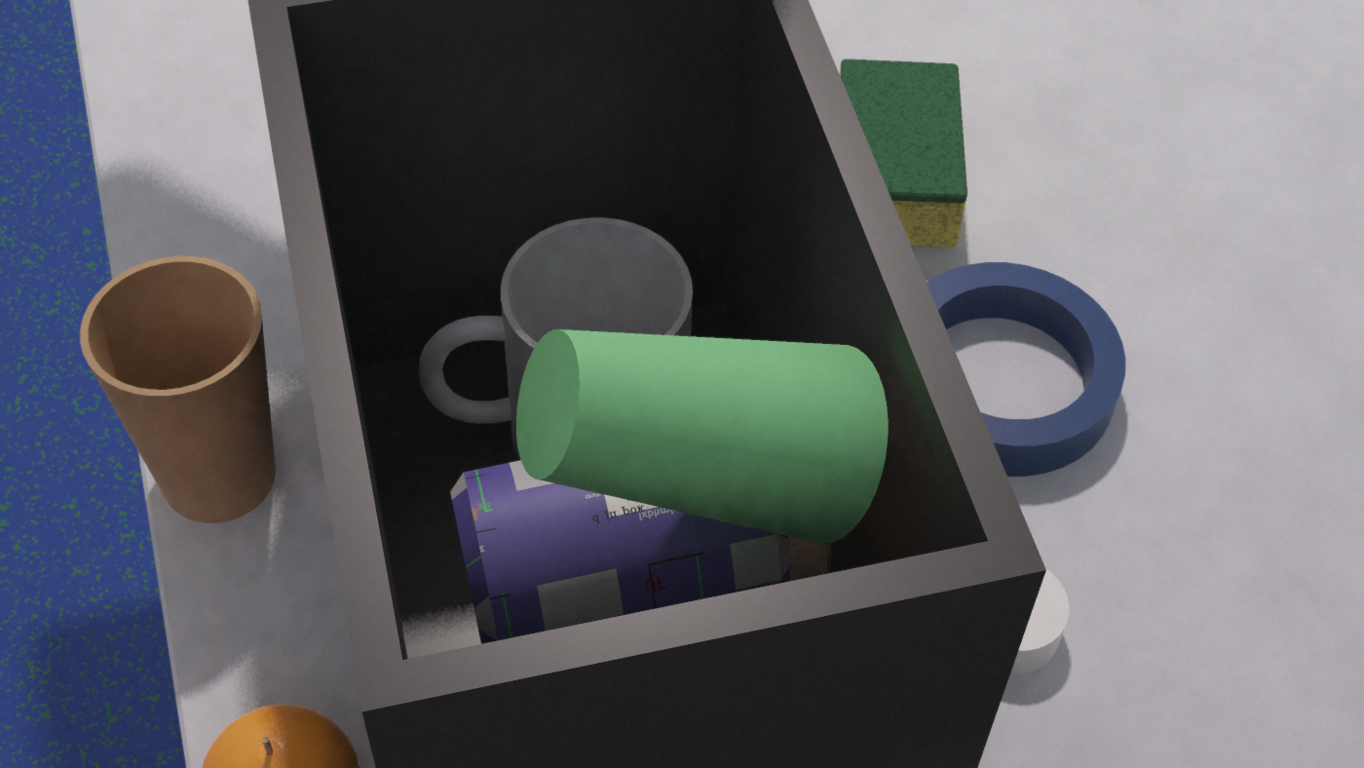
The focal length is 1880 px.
quick q: the cup at <708, 427> farther from cam than the spot at pixel <502, 175>?

Nope

closest to cam between the spot at pixel <458, 340> and the sponge at <914, 140>?

The spot at pixel <458, 340>

How far back from the lens is the spot at pixel <316, 611> (centimeters)?

78.5 centimeters

How far apart are the spot at pixel <642, 397> and the sponge at <914, 140> in real space, point to point (centimeters)?

36.5 centimeters

